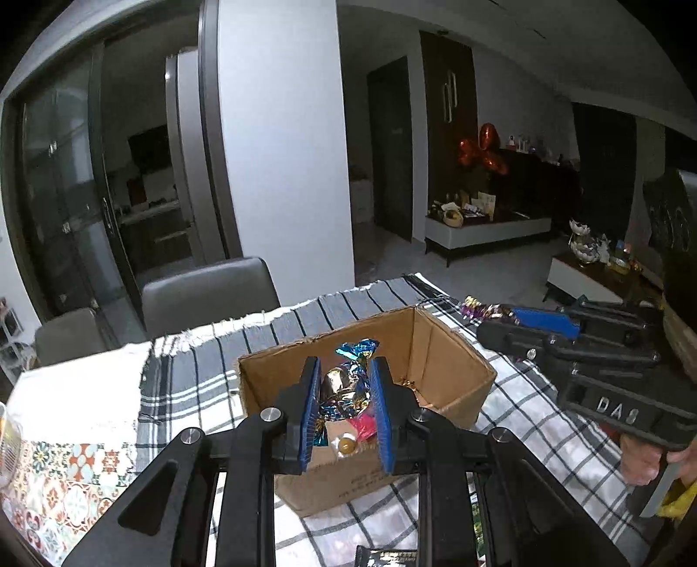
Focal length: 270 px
depth at the point at x=517, y=126 - 7 feet
the point at x=138, y=302 depth - 4 feet
the point at x=472, y=196 distance from lens - 8 feet
the point at x=512, y=131 depth value - 7 feet
the point at x=403, y=71 distance to camera - 6 feet
the point at x=177, y=247 distance from viewpoint - 9 feet
